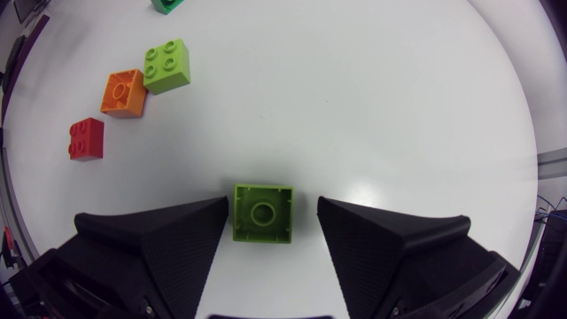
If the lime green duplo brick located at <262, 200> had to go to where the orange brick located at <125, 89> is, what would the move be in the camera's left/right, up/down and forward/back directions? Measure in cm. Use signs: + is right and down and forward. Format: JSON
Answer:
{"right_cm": -10.1, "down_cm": -7.0, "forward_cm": 0.6}
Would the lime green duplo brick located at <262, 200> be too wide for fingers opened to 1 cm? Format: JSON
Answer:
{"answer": true}
